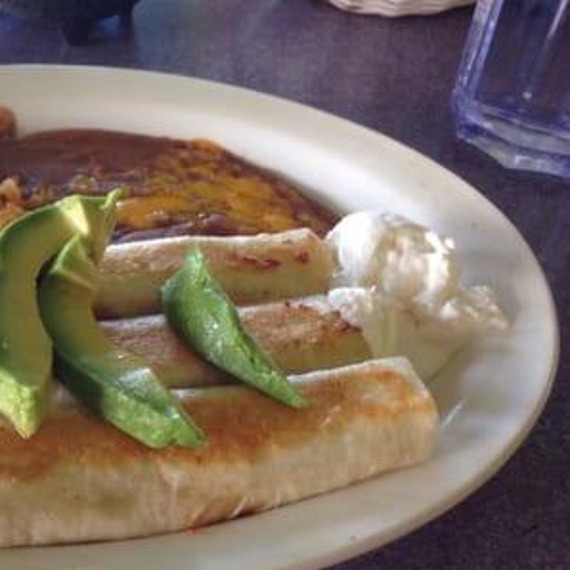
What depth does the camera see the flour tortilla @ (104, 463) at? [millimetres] 406 millimetres, roughly.
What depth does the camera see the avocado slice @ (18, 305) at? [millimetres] 424 millimetres, roughly.
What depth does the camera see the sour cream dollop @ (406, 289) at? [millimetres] 477 millimetres, roughly.
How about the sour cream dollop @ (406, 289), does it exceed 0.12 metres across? no
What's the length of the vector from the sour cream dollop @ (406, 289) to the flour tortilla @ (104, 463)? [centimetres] Somewhere around 12.8 centimetres.
